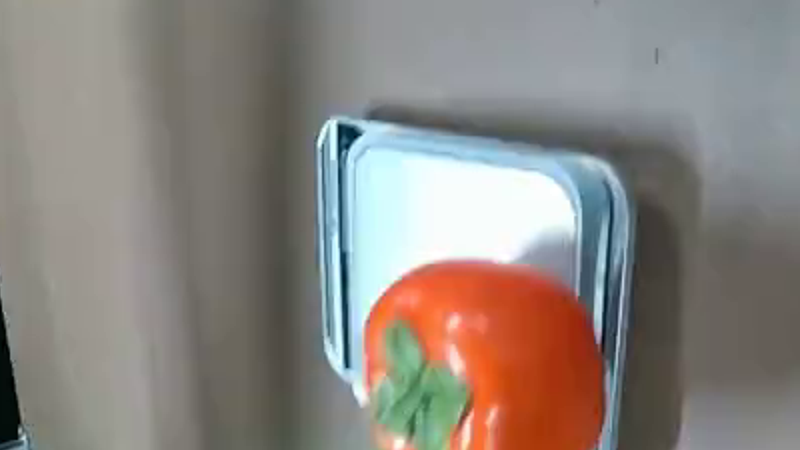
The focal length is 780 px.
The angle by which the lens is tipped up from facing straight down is 53 deg.
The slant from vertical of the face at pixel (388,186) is 90 deg.
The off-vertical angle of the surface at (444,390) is 81 deg.
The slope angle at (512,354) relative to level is 58 deg.
